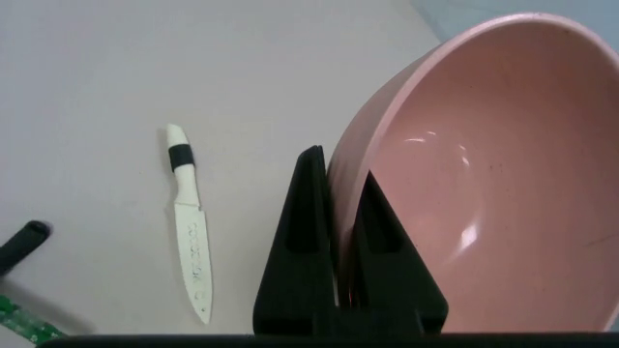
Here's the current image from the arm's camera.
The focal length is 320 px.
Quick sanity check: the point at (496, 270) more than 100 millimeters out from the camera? Yep.
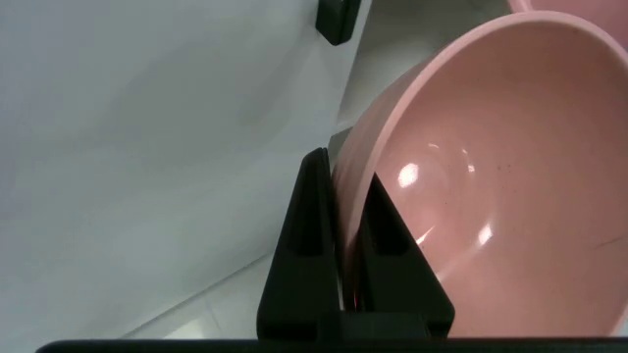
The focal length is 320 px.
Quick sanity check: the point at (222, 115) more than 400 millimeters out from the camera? Nope.
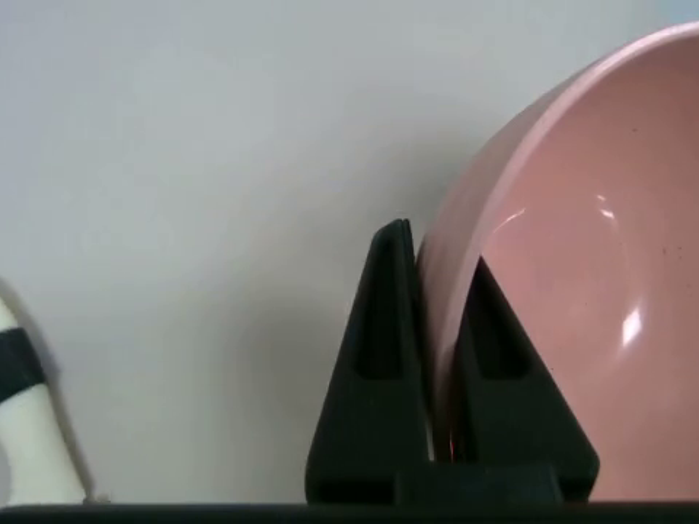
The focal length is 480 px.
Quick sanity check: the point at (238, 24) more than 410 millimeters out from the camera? Nope.
